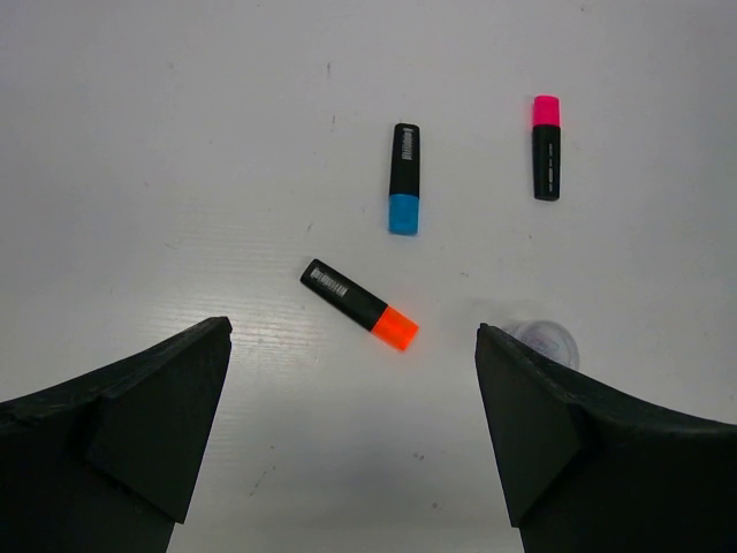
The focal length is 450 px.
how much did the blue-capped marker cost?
can't tell from the photo
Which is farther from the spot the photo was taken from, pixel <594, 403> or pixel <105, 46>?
pixel <105, 46>
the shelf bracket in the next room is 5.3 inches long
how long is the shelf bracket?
5.3 inches
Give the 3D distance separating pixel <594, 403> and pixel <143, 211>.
0.377 m
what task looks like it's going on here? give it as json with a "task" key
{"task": "probably picking up highlighters from a white table"}
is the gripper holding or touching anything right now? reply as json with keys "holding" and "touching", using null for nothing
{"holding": null, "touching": null}
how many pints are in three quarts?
6 pints
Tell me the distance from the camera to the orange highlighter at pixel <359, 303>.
0.370 m
